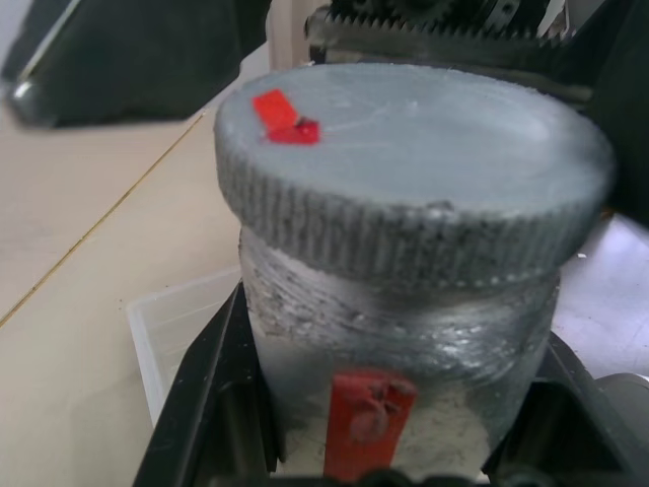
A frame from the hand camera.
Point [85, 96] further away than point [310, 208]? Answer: Yes
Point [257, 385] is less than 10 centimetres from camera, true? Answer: Yes
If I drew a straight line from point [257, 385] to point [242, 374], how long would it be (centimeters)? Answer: 0.3
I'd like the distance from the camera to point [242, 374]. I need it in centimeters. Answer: 6.2
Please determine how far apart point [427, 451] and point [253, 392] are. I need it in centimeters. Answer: 2.8
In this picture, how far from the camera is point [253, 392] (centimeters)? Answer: 6.1
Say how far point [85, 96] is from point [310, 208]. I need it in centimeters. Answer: 5.5
